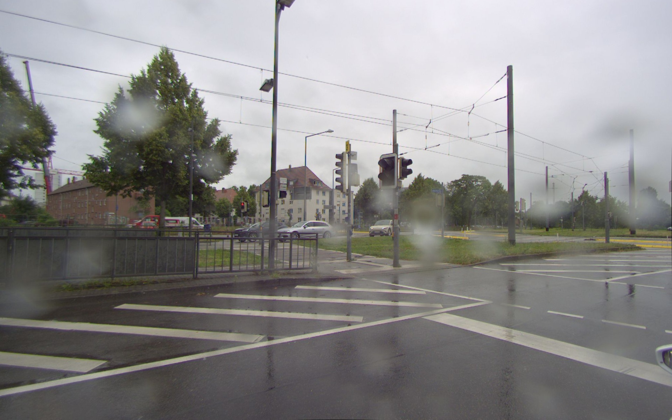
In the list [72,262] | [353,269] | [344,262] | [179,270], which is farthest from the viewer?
[344,262]

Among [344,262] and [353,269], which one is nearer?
[353,269]

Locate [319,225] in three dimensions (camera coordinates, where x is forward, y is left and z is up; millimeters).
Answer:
(25161, 1386, -949)

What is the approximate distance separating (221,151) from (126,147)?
7.00 meters

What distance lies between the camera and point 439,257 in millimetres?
11292

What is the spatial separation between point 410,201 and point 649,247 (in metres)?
61.3

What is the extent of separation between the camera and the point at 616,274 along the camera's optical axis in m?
8.54

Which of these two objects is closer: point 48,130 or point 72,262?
point 72,262

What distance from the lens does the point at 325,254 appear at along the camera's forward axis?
13086 millimetres

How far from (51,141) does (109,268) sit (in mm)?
25991

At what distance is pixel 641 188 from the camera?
73.7 m

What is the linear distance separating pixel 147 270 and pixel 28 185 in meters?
25.5

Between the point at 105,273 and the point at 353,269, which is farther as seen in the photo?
the point at 353,269

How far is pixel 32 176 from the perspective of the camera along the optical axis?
2455cm

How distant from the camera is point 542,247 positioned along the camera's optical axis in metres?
13.1

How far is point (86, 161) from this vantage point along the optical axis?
25.4 metres

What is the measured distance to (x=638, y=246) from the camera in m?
15.9

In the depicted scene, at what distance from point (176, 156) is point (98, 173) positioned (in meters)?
5.42

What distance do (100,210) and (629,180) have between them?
8883cm

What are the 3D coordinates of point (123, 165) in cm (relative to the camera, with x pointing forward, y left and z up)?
(2653, 1660, 347)

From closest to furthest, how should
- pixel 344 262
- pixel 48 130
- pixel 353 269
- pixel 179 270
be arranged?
1. pixel 179 270
2. pixel 353 269
3. pixel 344 262
4. pixel 48 130

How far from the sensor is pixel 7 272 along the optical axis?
5.59 meters

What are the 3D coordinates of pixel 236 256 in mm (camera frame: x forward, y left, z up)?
(12033, 3578, -1484)
